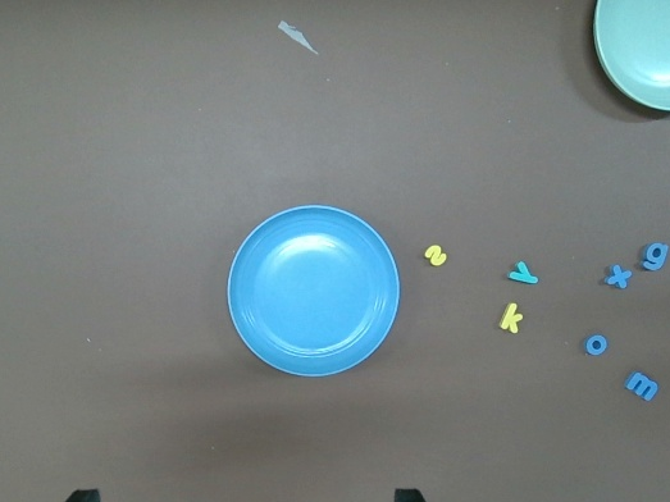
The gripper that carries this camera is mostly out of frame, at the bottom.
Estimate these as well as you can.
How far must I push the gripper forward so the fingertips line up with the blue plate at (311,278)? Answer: The blue plate at (311,278): 427 millimeters.
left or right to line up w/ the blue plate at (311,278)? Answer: Right!
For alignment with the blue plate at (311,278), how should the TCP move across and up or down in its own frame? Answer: You'd move 46 millimeters right and 65 millimeters up.
